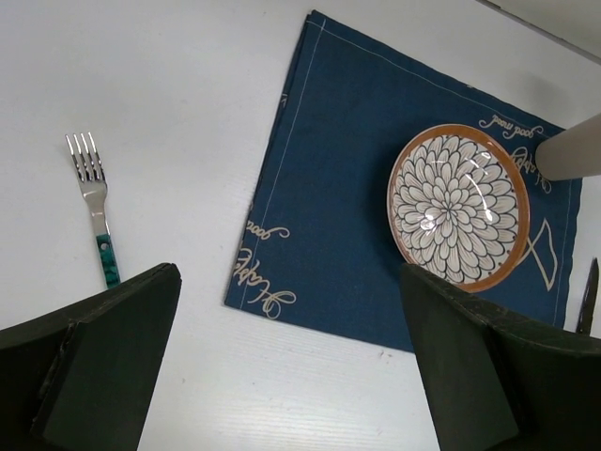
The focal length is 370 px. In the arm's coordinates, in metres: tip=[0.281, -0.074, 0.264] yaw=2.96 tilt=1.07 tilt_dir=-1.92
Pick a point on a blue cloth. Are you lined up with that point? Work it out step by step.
Blue cloth: pixel (317, 263)
Going straight down, the gripper lands at: (231, 281)
Error right in the image ≈ 0.097 m
Error up in the image ≈ 0.020 m
Image right, in the arm's axes = (cos(yaw), sin(yaw)) = (cos(2.96), sin(2.96)) = (-0.984, 0.181)
Image up, in the arm's axes = (-sin(yaw), cos(yaw)) = (-0.181, -0.984)
Move = error right × image right + error up × image up = 0.097 × (-0.984, 0.181) + 0.020 × (-0.181, -0.984) = (-0.099, -0.002) m
Target = tip + move = (0.281, -0.074) + (-0.099, -0.002) = (0.182, -0.076) m
Distance to move = √((-0.099)² + (-0.002)²) = 0.099 m
Lined up (within 0.02 m)? 0.099 ≥ 0.02, so no
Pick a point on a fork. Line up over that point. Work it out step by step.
Fork: pixel (88, 166)
Going straight down, the gripper lands at: (231, 281)
Error right in the image ≈ -0.141 m
Error up in the image ≈ 0.111 m
Image right, in the arm's axes = (cos(yaw), sin(yaw)) = (cos(2.96), sin(2.96)) = (-0.984, 0.181)
Image up, in the arm's axes = (-sin(yaw), cos(yaw)) = (-0.181, -0.984)
Move = error right × image right + error up × image up = -0.141 × (-0.984, 0.181) + 0.111 × (-0.181, -0.984) = (0.119, -0.135) m
Target = tip + move = (0.281, -0.074) + (0.119, -0.135) = (0.400, -0.209) m
Distance to move = √(0.119² + (-0.135)²) = 0.180 m
Lined up before the move (within 0.02 m)? 0.180 ≥ 0.02, so no
